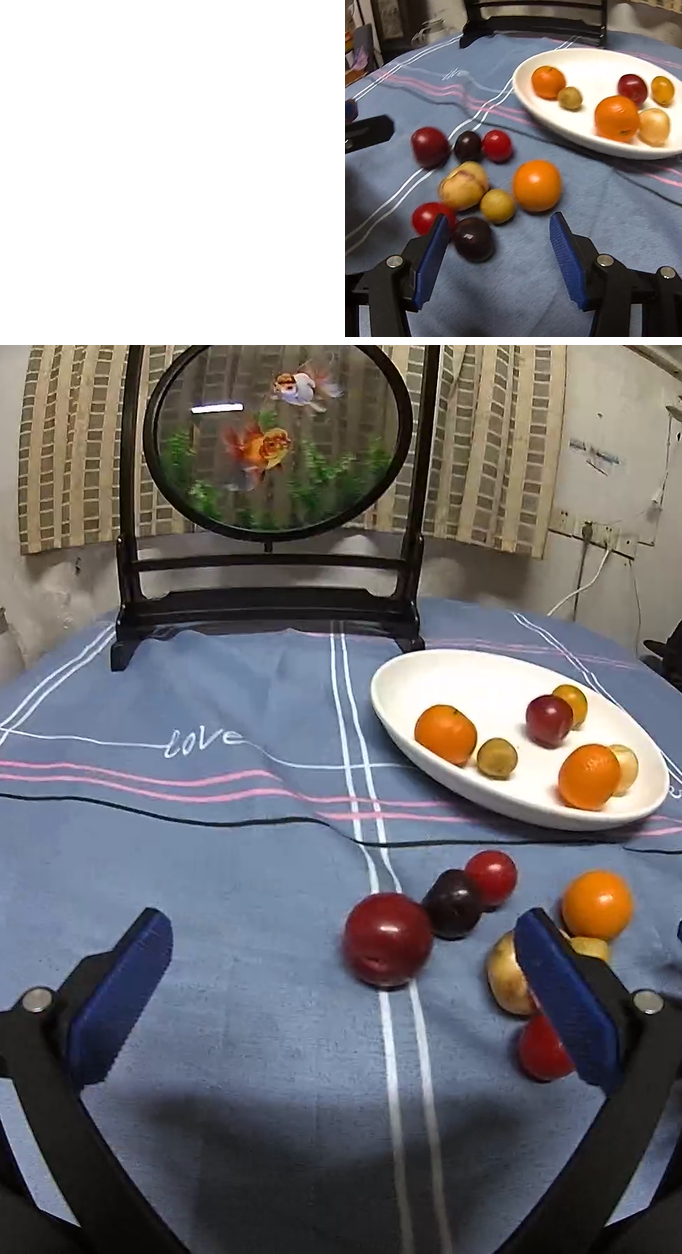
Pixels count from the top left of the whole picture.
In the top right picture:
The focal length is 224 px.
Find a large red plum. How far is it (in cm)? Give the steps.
Location: (429, 146)
Opposite edges: (413, 155), (447, 139)
Span in the image = √((447 − 413)² + (155 − 139)²) = 38 px
True span ≈ 3.6 cm
Depth = focal length × true span ÷ span in the image = 224 × 3.6 ÷ 38 = 21.2 cm
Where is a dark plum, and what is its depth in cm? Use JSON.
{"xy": [474, 238], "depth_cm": 13.6}
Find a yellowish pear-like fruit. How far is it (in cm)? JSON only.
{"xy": [464, 190], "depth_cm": 16.0}
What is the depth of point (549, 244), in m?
0.148
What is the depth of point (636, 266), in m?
0.122
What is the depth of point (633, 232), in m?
0.139
